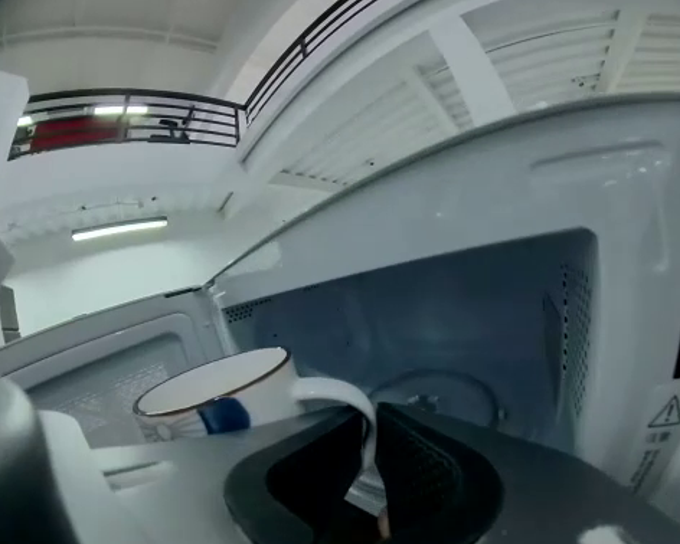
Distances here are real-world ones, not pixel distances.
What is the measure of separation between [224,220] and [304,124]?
7.853 ft

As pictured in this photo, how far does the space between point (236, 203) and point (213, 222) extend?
63.2 centimetres

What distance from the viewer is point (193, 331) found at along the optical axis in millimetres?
185

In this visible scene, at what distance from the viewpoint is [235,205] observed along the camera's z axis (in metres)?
3.117

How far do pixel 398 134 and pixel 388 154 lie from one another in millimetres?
453

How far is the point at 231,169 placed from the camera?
96.76 inches

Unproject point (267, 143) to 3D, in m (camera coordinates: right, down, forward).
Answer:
(-0.725, -1.265, 2.042)

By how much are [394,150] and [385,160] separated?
0.848ft

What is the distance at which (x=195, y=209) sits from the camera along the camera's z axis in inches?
123.56

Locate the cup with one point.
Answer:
(209,395)

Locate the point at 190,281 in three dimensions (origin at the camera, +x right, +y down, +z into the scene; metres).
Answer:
(-2.175, 0.073, 2.973)

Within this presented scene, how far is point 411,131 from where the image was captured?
236.6 cm

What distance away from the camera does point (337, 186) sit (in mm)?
3549

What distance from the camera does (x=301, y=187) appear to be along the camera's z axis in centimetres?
308.0

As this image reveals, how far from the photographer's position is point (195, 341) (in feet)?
0.603

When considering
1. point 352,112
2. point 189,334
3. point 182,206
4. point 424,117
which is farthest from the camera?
point 182,206

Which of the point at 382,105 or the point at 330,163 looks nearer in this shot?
the point at 382,105

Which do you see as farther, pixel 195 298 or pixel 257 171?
pixel 257 171
